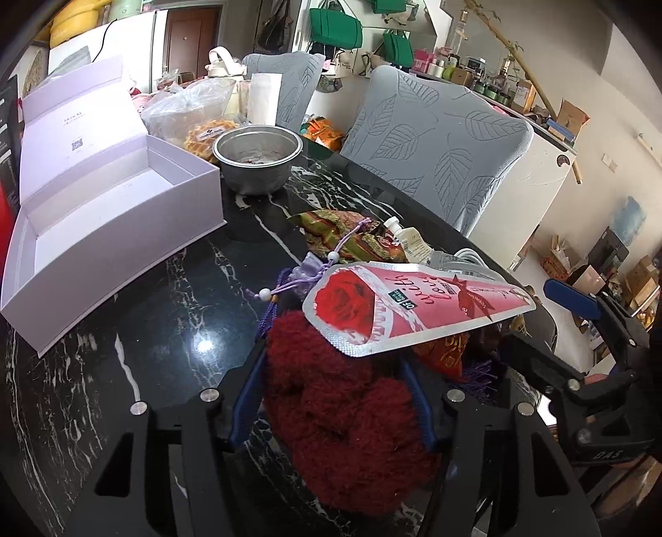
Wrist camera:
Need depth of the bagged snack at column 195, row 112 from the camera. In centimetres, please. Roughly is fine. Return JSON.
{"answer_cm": 26}
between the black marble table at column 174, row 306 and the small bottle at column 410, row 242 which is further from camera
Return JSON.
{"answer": "small bottle"}
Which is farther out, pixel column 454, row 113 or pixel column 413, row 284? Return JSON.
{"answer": "pixel column 454, row 113"}
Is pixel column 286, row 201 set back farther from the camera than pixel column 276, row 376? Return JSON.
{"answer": true}
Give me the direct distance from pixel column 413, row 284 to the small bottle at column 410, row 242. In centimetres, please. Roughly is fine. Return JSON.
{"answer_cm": 11}
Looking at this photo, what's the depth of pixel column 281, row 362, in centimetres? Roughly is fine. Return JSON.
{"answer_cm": 10}
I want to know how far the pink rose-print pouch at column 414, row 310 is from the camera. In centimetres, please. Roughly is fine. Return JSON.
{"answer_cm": 10}
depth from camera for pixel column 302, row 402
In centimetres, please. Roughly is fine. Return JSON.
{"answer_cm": 9}
